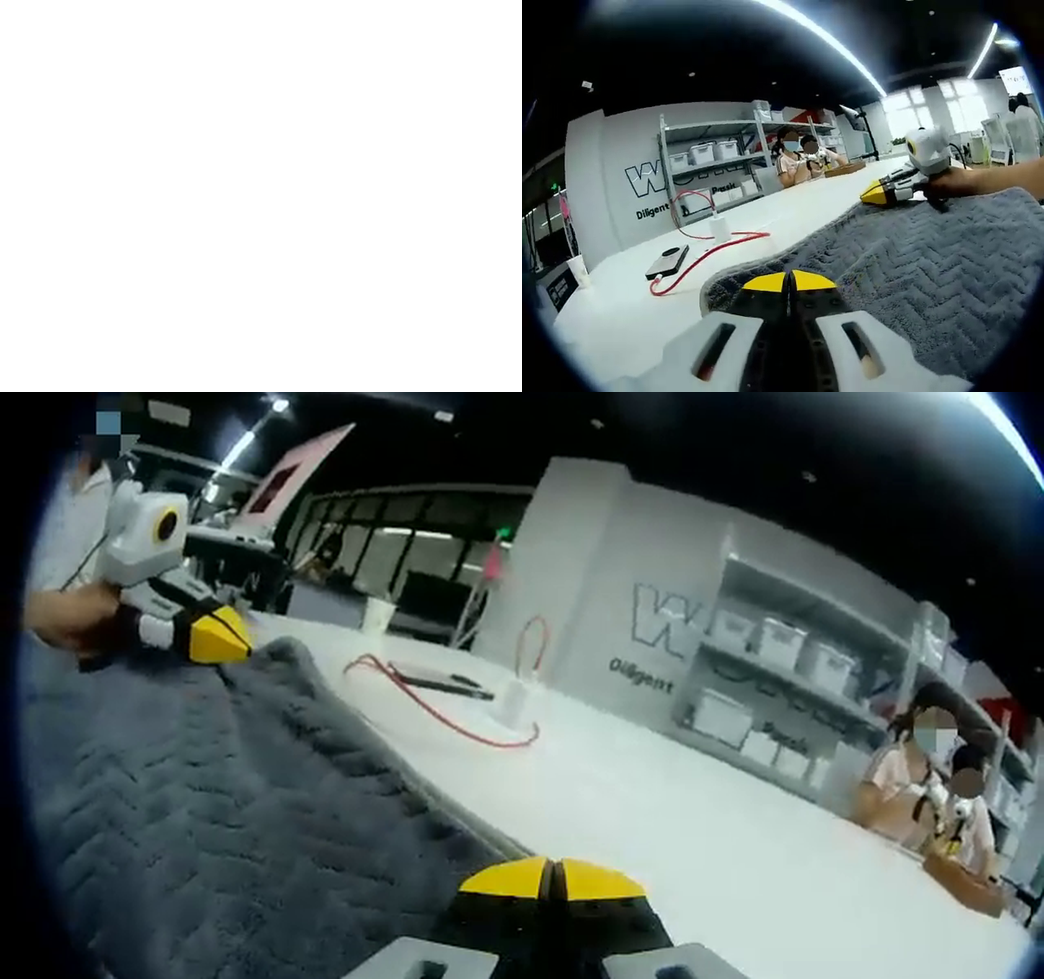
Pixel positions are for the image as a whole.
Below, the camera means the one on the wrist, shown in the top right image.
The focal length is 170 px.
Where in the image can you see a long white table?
[792,208]

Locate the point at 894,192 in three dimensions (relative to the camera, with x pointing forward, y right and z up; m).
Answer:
(0.210, 0.154, 0.003)

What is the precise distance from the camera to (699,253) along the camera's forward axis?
22.3 cm

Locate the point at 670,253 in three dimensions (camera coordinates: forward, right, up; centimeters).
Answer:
(23.0, -19.6, -9.8)

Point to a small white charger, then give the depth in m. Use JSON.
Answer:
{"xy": [721, 227], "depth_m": 0.256}

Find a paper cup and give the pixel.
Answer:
(580, 268)

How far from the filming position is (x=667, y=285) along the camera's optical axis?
148mm

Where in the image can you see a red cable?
[714, 249]

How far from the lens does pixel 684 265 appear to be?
195 mm

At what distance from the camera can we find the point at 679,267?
189mm

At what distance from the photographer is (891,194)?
0.212m

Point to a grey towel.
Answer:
[930, 261]

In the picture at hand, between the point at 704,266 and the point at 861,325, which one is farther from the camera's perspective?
the point at 704,266

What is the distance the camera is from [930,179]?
0.170 metres

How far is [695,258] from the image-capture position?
0.210 m

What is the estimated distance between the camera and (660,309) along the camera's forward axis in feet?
0.354

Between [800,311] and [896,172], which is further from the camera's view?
[896,172]

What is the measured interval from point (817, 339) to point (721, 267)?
160mm

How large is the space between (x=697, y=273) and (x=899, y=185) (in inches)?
11.35

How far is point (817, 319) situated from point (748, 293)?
0.131ft

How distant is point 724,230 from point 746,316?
0.698ft

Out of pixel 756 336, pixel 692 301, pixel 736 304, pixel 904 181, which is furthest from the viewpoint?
pixel 904 181
